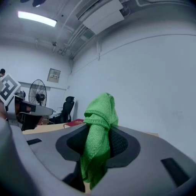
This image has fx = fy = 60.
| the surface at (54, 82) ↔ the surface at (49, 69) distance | 61 cm |
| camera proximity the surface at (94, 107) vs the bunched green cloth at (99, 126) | The bunched green cloth at (99, 126) |
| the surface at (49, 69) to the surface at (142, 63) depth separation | 119 cm |
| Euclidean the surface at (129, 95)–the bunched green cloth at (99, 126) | 78 cm |
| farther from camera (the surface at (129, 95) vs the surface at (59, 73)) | The surface at (59, 73) |
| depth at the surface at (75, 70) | 203 cm |
